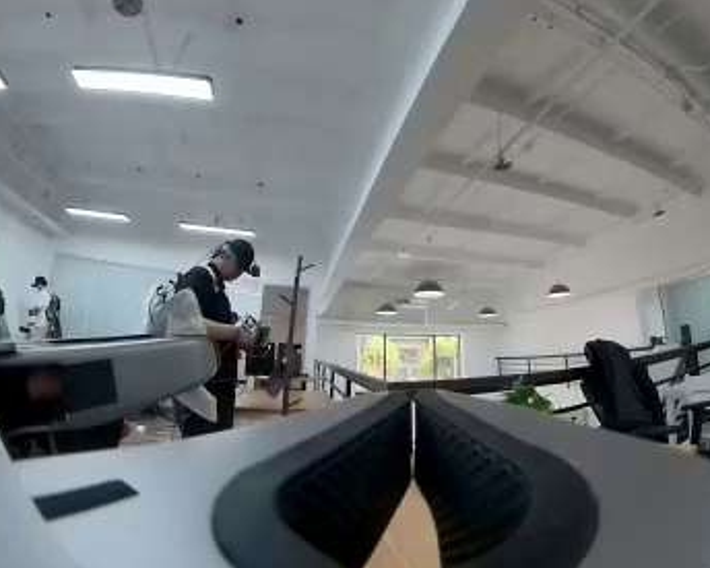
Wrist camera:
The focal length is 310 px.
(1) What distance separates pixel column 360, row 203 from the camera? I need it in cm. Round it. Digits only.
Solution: 235
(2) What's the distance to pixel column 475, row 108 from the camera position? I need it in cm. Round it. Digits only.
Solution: 300
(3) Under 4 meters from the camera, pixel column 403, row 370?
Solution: No
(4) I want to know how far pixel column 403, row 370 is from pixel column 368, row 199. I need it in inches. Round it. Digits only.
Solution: 203
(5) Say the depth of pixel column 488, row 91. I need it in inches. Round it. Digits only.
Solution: 103
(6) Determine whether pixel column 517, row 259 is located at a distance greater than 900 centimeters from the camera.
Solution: No
